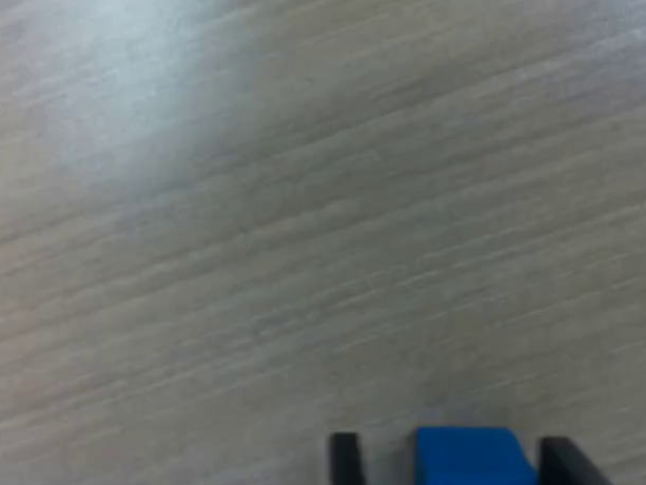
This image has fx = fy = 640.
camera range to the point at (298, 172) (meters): 0.167
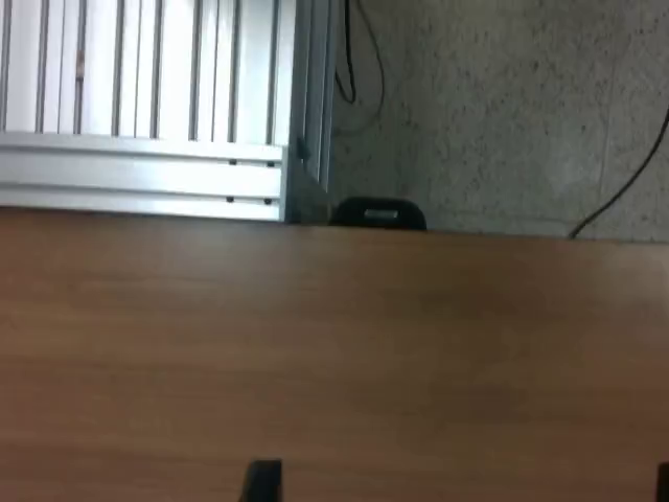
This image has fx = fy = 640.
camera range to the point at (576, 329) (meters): 0.551
